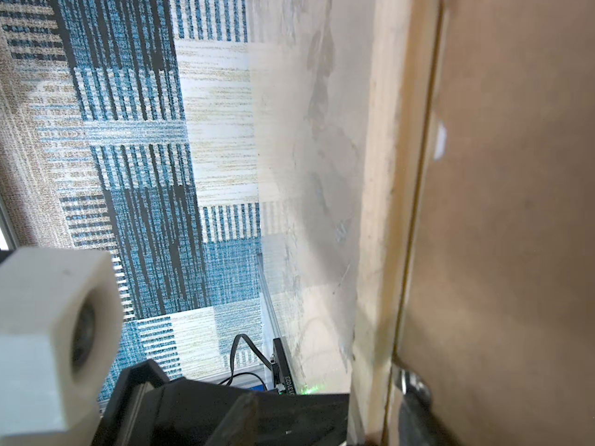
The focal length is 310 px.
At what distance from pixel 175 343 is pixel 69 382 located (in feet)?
2.282

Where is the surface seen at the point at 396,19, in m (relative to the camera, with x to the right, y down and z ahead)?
(0.021, -0.040, 0.066)

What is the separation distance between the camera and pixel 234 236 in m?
0.642

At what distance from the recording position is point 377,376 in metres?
0.098

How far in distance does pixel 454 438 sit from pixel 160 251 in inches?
24.41

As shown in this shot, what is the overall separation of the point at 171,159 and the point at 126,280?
0.237m

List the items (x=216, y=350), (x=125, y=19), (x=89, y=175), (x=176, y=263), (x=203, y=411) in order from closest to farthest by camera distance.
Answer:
(x=203, y=411), (x=125, y=19), (x=89, y=175), (x=176, y=263), (x=216, y=350)

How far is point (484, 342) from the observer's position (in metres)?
0.059

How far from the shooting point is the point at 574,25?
40mm

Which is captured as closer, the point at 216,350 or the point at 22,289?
the point at 22,289

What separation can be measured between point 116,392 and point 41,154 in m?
0.512

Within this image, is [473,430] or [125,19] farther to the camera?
[125,19]

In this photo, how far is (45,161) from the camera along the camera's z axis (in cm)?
52.1

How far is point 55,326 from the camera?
67 mm

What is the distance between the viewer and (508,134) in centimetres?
5.1

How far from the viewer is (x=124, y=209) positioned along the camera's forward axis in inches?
22.62

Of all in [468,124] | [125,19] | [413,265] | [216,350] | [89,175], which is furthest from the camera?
[216,350]

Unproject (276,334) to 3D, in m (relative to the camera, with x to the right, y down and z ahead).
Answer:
(-0.030, 0.163, 0.487)

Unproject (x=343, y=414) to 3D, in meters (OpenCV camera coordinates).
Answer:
(0.019, 0.074, 0.125)

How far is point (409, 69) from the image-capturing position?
0.067 metres

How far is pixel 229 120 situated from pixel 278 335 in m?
0.345

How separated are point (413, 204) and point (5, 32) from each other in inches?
23.73

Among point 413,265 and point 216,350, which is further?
point 216,350
